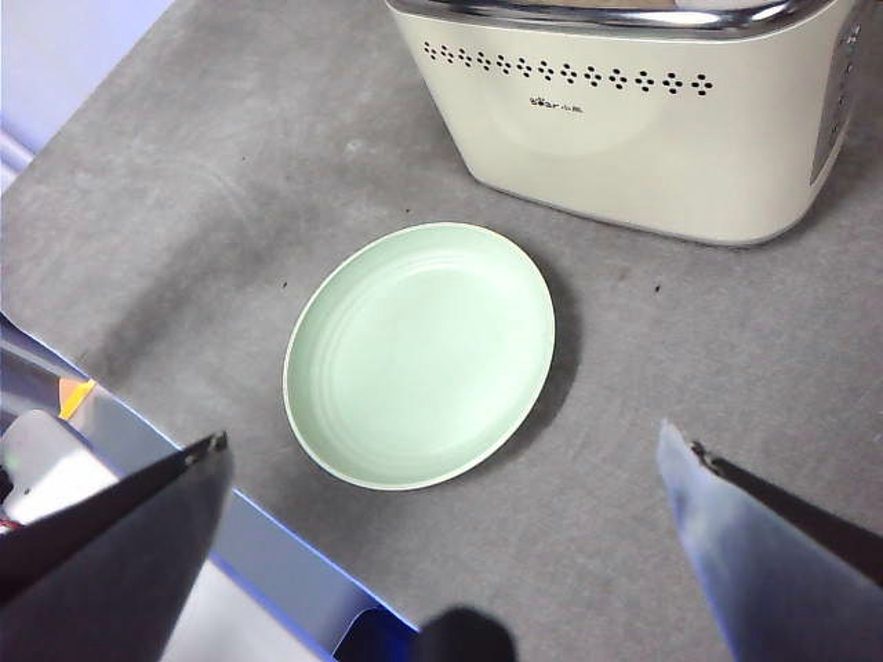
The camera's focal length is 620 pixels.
Question: To drop the toaster out of the shot soonest, which way should the camera pan, right or left?
Answer: Left

Question: Does the left side of the frame lie nearer to the toaster than the right side does?
Answer: No

